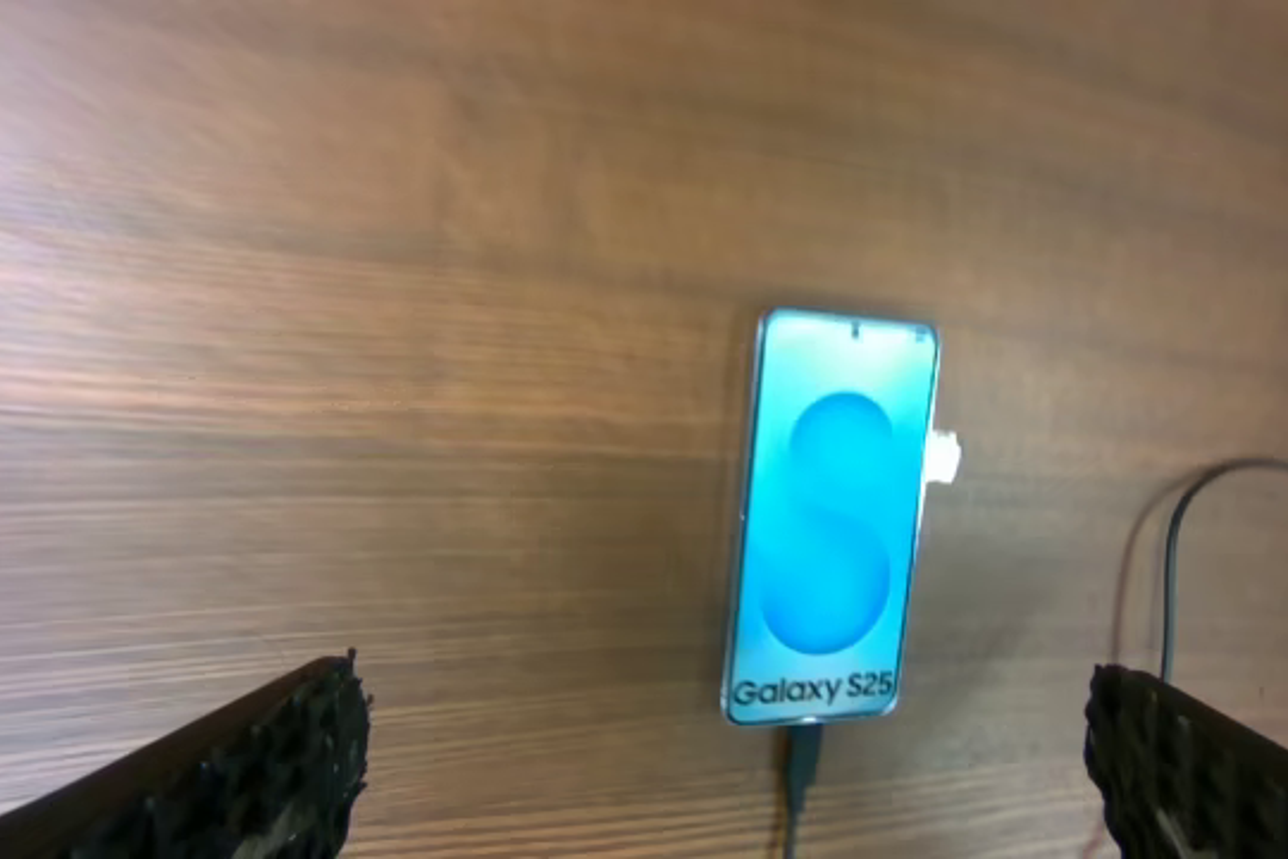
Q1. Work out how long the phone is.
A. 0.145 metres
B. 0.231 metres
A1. A.

